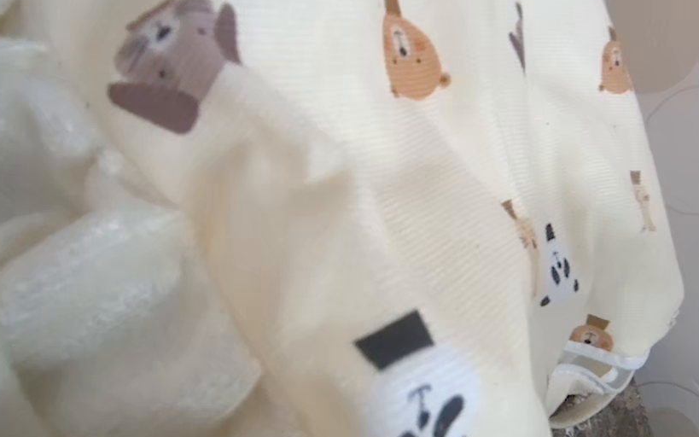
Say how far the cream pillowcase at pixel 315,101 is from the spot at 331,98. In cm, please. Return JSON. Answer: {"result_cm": 0.5}
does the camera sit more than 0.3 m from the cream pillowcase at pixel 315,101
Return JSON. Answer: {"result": false}
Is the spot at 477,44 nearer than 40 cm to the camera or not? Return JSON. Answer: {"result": true}
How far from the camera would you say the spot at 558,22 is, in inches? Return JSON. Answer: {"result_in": 11.9}
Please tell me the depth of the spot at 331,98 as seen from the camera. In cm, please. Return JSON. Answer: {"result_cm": 12.8}
